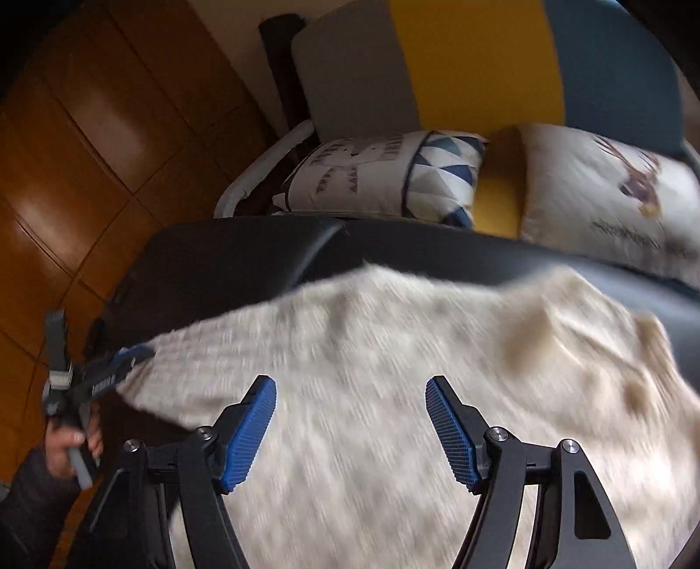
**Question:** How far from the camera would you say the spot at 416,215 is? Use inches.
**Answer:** Measured from the camera, the spot at 416,215 is 19.3 in away.

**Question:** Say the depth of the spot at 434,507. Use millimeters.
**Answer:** From the lens, the spot at 434,507 is about 128 mm away.

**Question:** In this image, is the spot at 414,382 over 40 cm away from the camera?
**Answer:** no

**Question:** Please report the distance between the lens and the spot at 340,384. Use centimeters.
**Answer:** From where the picture was taken, the spot at 340,384 is about 19.9 cm away.

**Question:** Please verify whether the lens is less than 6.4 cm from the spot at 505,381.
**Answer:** no

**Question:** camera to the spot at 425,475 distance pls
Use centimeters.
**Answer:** The estimated depth of the spot at 425,475 from the camera is 14.4 cm.

